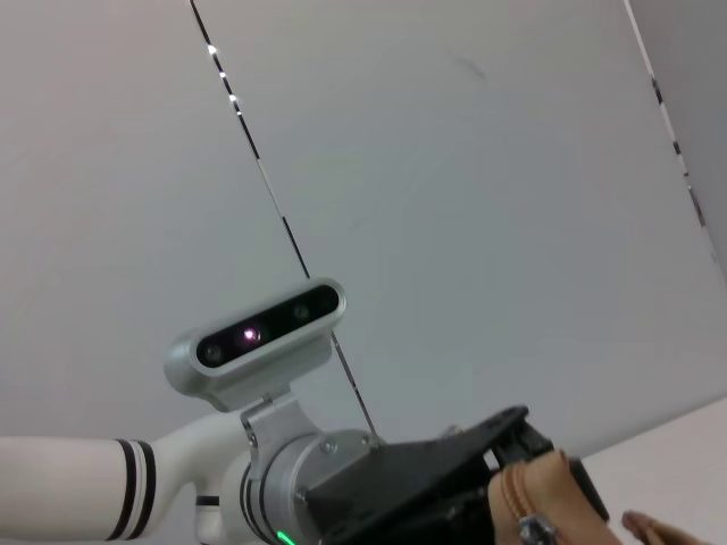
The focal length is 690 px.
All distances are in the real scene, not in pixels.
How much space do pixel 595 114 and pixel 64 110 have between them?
0.52 metres

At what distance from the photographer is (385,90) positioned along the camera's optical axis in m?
0.68

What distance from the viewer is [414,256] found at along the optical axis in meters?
0.71

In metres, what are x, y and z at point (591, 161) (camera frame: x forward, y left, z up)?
(0.700, -0.223, 0.114)

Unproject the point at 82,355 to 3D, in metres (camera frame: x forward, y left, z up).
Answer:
(0.702, 0.292, -0.083)

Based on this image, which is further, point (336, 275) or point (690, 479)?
point (336, 275)

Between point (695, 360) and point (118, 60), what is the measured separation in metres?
0.66

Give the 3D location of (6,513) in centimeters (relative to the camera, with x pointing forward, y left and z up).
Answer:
(36.9, 19.4, -12.8)

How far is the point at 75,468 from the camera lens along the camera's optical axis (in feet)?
1.28

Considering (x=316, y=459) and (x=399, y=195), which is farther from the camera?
(x=399, y=195)

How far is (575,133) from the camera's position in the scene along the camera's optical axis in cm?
69.5

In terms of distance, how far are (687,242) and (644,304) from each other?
0.08m

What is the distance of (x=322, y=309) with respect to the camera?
1.149ft

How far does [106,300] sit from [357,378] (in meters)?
0.27

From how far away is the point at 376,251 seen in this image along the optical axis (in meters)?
0.70

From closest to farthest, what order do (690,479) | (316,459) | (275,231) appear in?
(316,459) < (690,479) < (275,231)

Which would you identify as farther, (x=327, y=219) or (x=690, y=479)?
(x=327, y=219)

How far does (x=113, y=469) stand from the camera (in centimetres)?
40.1

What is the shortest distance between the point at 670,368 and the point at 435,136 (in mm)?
351

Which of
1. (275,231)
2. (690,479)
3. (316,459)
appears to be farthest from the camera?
(275,231)

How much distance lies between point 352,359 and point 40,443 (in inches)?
14.49

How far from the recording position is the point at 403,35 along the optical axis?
2.208 feet

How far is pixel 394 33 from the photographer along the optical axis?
0.67 meters
